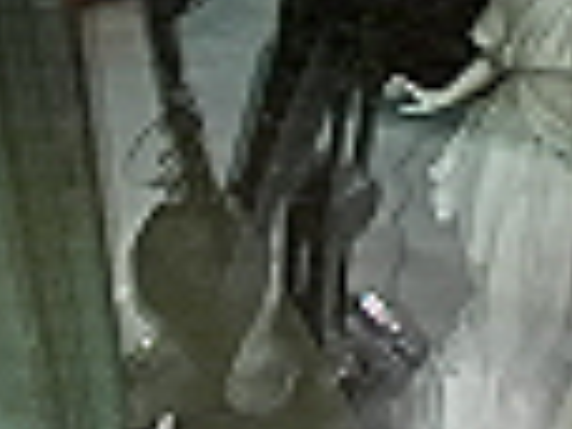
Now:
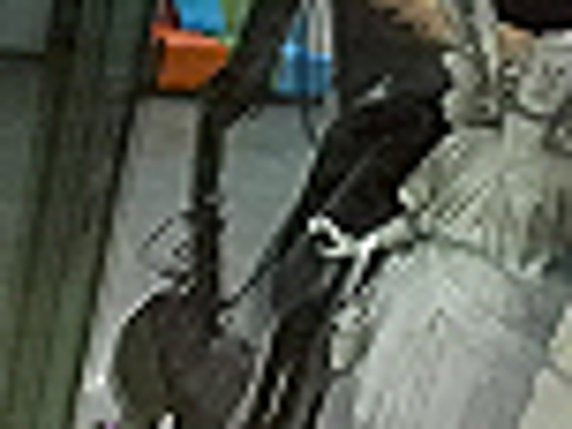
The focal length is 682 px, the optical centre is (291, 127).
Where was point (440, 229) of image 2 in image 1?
[525, 61]
